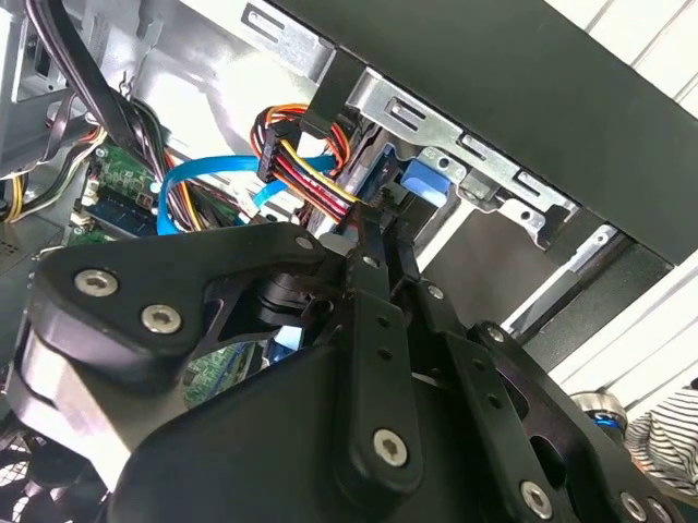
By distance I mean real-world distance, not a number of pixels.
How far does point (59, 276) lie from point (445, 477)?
7.0cm

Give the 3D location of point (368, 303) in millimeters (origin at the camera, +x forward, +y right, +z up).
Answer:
(93, 5, -9)

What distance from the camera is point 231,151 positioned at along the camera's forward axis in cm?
31.2

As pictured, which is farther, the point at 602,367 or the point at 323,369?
the point at 602,367

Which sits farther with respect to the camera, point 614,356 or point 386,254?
point 614,356

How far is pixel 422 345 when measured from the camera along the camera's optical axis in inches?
4.30

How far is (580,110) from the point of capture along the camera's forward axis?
0.393ft

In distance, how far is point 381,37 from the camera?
114 mm

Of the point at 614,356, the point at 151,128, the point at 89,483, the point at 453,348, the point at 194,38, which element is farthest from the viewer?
the point at 614,356

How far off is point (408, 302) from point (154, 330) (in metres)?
0.075

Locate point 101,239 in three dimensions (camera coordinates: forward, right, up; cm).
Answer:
(33.7, -19.2, 1.6)

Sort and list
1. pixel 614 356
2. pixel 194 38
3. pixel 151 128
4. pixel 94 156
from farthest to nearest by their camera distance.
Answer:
1. pixel 614 356
2. pixel 94 156
3. pixel 194 38
4. pixel 151 128

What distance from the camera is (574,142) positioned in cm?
12.4

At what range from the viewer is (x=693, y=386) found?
598 mm

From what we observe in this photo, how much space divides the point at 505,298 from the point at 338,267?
0.096m

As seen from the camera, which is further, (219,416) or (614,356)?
(614,356)

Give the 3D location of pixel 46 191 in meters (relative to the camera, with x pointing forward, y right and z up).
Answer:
(0.311, -0.218, 0.050)

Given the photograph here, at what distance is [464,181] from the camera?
0.155 metres

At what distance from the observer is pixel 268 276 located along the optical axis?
0.340ft

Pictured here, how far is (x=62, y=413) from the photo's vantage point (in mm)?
70

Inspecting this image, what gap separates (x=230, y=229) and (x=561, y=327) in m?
0.124

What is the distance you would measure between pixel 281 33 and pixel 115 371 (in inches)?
3.78

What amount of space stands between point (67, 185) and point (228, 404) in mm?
316
